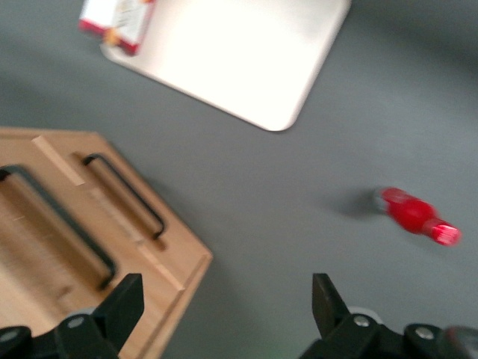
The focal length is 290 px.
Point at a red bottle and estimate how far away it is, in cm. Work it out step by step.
Position in the image: (415, 215)
Edge pixels: (410, 231), (424, 202)
Apparent span = sqrt((424 - 410)^2 + (231 - 202)^2) = 32 px
Real span ≈ 4.9 cm
Depth = focal length * real span / apparent span = 290 * 4.9 / 32 = 44.4 cm
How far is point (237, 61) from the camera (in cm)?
52.6
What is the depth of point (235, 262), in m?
0.592
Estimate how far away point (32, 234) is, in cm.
29.6
